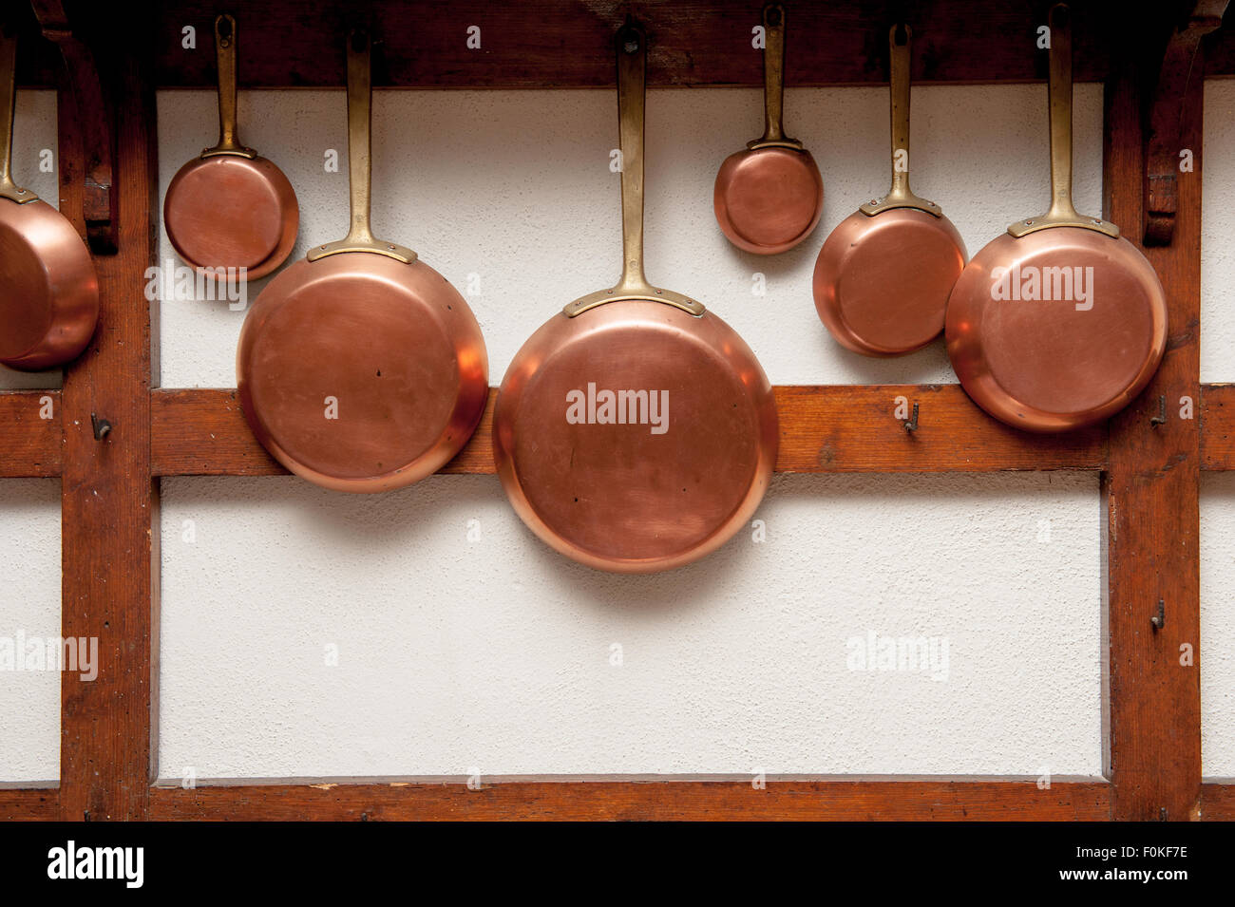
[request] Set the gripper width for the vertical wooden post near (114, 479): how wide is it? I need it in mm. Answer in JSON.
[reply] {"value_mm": 84}
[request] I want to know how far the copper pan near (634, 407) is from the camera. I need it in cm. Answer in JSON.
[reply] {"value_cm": 86.7}
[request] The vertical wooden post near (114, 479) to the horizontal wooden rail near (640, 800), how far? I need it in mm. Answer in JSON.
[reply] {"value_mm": 594}
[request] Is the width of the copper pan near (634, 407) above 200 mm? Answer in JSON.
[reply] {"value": true}
